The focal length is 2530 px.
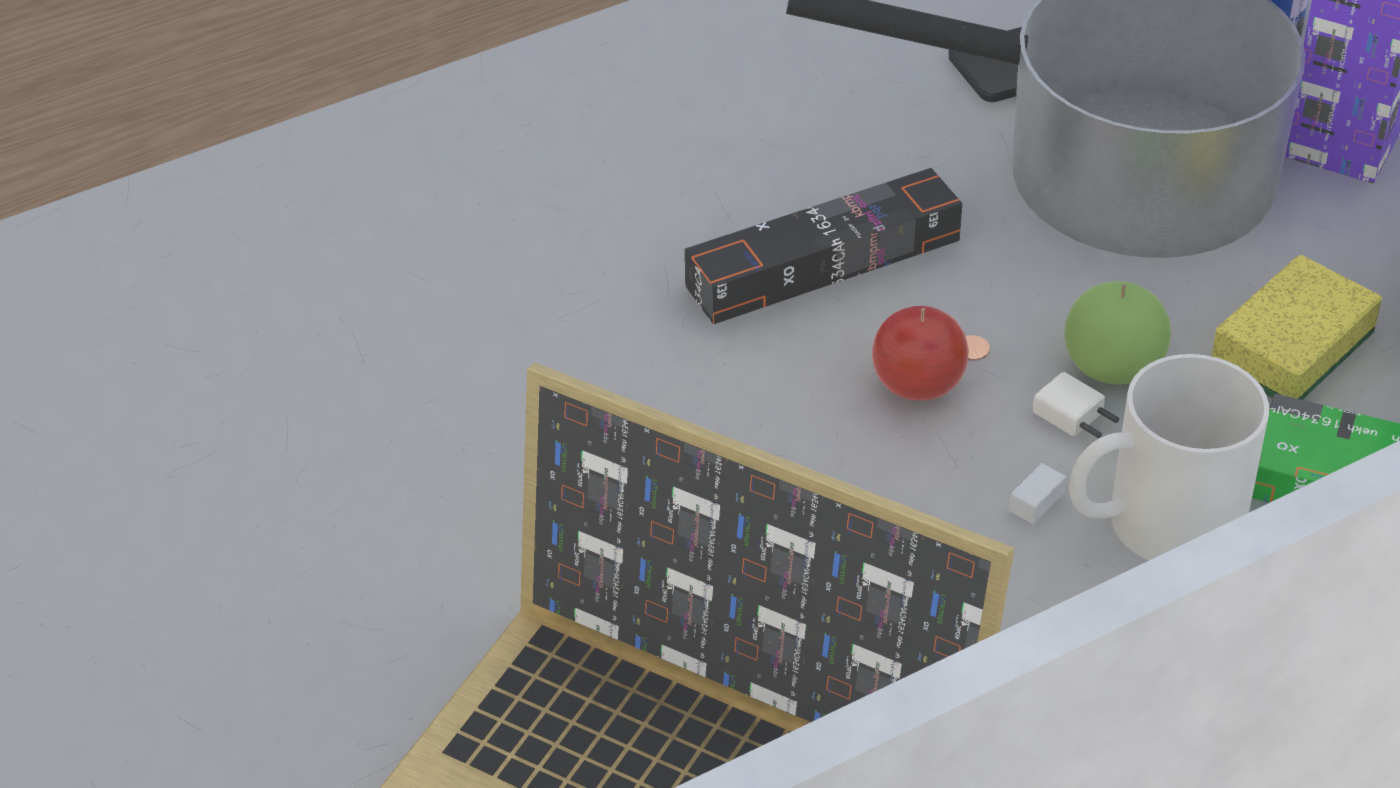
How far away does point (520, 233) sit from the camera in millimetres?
1832

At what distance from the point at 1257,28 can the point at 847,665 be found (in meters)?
0.667

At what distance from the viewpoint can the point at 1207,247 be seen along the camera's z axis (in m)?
1.805

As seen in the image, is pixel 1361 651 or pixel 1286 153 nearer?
pixel 1361 651

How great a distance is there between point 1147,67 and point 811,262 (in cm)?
34.5

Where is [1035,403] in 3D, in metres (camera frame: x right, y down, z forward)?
(0.223, 0.006, 1.684)

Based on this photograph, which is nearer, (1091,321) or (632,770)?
(632,770)

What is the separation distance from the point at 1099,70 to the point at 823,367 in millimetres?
370

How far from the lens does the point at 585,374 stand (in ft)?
5.662

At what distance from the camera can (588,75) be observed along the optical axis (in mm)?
1965

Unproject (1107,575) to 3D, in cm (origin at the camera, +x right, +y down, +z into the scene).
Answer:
(25.6, 11.4, 159.0)

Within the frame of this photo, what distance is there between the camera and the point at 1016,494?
161.8 centimetres

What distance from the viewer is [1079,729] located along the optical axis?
3.044ft

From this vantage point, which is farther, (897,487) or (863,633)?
(897,487)

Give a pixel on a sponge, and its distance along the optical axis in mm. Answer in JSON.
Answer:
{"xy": [1298, 328], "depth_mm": 1700}

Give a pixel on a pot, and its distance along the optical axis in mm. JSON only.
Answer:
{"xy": [1135, 86], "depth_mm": 1935}

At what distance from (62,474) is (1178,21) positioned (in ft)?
2.864

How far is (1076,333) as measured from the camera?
168.3 cm

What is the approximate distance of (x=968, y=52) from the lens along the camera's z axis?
71.12 inches
